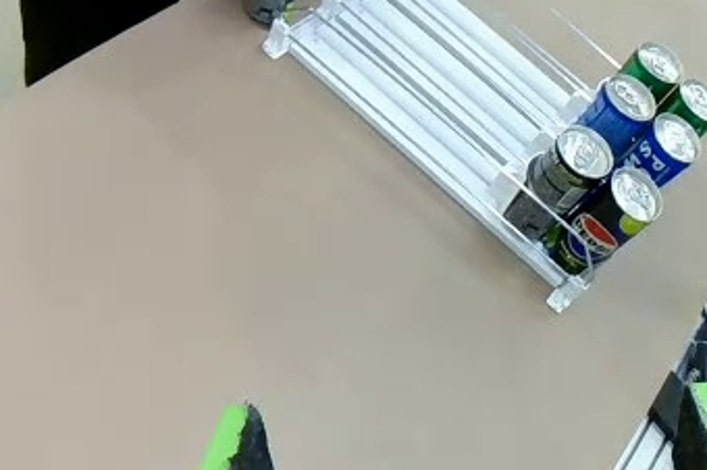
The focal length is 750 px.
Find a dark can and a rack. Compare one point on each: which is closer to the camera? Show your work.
Dark can: pixel (574, 165), depth ≈ 60.2 cm
Rack: pixel (468, 98), depth ≈ 76.4 cm
Comparison: 60.2 < 76.4
Answer: dark can
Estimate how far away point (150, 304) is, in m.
0.548
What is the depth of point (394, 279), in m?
0.634
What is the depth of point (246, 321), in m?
0.569
